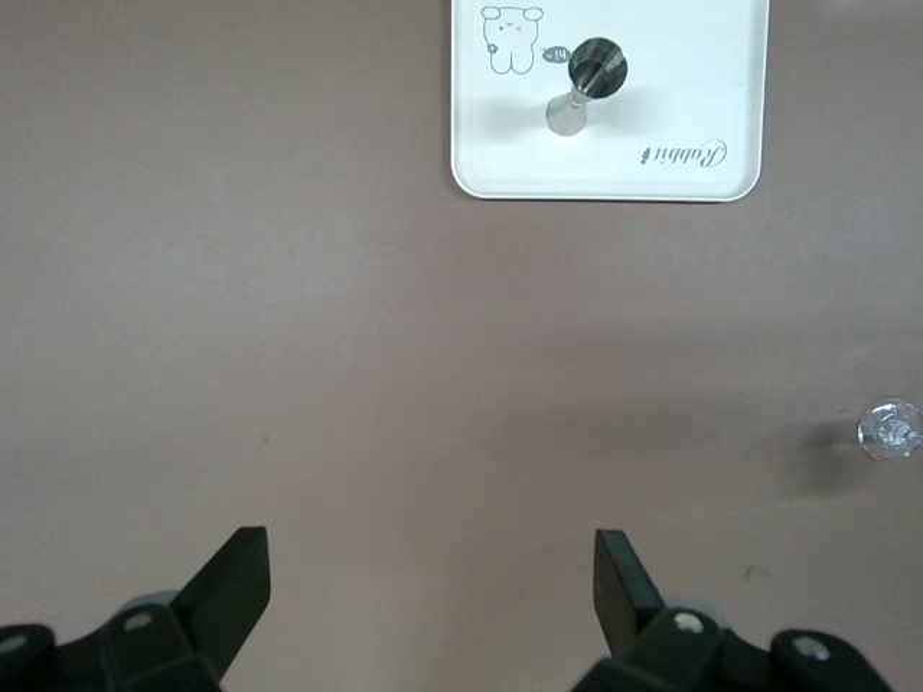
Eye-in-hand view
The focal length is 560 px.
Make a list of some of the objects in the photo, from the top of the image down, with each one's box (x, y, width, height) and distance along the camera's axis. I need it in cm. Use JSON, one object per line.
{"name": "white tray", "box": [450, 0, 320, 202], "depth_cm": 55.4}
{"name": "silver metal jigger", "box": [547, 37, 80, 100], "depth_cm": 43.2}
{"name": "clear glass", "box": [858, 398, 65, 62], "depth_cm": 59.3}

